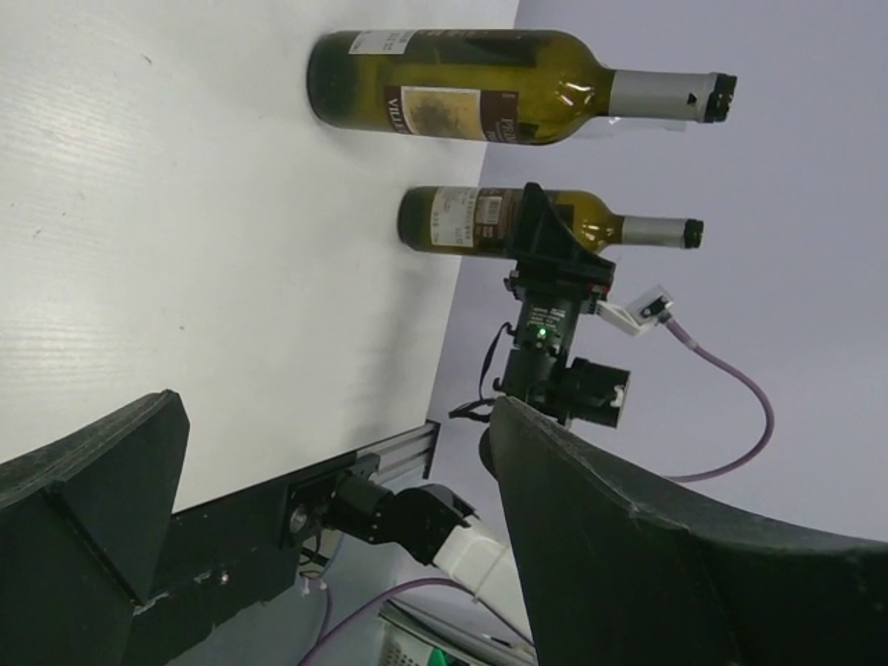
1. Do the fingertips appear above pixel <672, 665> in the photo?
Yes.
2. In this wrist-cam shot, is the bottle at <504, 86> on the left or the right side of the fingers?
Right.
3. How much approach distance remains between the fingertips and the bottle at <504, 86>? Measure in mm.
Around 299 mm.
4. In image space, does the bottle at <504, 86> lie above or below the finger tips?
Above.
